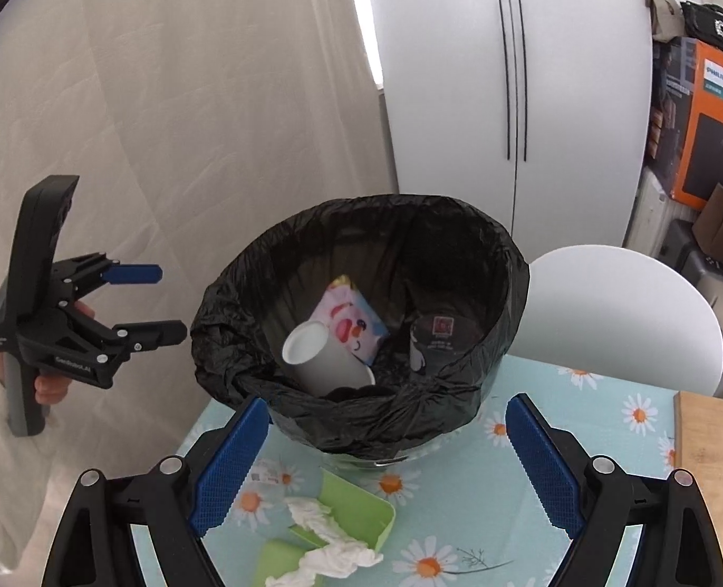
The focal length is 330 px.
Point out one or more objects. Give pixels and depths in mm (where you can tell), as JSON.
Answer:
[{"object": "pink printed packet", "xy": [355, 323], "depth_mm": 358}, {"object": "clear printed cup", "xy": [436, 340]}, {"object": "wooden cutting board", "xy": [722, 481]}, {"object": "white paper cup", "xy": [326, 360], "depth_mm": 290}, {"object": "white chair", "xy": [620, 313], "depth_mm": 354}]

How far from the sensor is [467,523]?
0.772 feet

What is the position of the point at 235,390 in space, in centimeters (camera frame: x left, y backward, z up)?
(8.1, -19.0, -6.1)

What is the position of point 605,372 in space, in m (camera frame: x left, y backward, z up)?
(-0.363, -0.376, -0.114)

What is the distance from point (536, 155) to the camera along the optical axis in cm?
97.5

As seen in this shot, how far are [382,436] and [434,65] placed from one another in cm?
118.4

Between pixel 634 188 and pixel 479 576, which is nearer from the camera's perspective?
pixel 479 576

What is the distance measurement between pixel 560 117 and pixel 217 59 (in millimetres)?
1030

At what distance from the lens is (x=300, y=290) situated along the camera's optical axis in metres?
0.355

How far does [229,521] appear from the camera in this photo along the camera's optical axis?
27.2 centimetres

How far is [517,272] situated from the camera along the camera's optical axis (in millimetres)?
218

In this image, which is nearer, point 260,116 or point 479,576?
point 479,576

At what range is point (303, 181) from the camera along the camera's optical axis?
80.8 cm

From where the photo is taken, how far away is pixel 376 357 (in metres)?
0.371

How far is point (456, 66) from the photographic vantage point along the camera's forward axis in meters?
0.888

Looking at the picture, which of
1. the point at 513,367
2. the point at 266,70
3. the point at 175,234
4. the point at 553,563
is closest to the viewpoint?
the point at 553,563

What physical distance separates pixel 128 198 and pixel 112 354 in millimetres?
409

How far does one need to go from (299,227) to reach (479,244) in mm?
178
